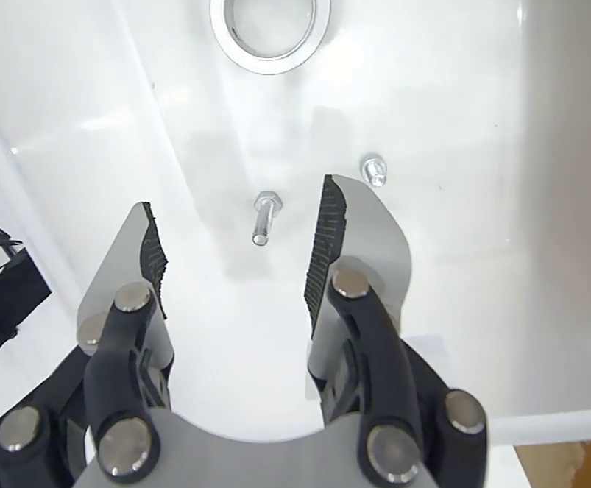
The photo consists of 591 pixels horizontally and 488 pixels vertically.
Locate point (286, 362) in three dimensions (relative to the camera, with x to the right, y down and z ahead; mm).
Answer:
(-10, 86, 263)

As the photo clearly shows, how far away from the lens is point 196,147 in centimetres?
18.0

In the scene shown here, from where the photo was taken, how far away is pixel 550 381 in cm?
13.8

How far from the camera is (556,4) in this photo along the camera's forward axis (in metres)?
0.124

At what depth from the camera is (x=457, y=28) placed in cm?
14.1

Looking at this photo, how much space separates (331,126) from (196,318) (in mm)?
152

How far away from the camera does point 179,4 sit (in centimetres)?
14.3

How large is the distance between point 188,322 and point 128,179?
0.331 ft

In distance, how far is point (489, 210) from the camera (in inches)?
7.25

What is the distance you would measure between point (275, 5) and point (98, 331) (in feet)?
0.465

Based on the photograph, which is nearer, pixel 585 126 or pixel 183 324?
pixel 585 126

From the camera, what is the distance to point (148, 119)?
0.173 metres

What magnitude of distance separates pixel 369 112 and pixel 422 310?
0.404ft

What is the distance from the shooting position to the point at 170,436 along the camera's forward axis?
0.198ft

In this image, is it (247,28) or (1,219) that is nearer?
(247,28)

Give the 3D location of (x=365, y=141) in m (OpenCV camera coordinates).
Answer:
(0.032, -0.049, 0.171)

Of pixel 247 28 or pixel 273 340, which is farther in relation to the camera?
pixel 273 340
